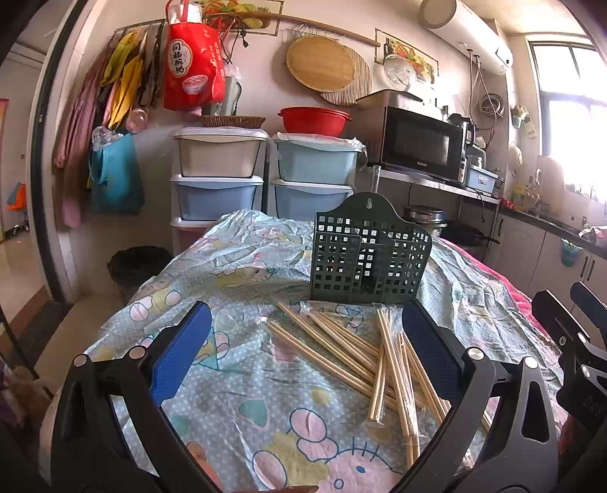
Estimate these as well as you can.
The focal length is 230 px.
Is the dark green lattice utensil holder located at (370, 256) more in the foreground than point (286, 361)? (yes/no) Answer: no
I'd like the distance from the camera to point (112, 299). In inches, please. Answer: roughly 39.3 in
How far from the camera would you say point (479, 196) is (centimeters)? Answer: roughly 109.2 cm
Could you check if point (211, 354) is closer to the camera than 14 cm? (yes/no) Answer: no
